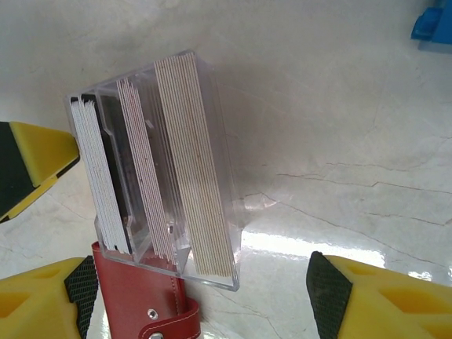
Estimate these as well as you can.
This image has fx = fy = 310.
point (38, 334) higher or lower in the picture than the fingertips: lower
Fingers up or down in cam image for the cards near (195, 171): up
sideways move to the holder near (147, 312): left by 1.6in
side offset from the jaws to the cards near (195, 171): left by 0.1in
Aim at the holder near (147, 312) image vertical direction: down
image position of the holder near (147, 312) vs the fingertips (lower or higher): lower
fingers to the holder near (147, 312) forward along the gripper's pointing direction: 3.6in
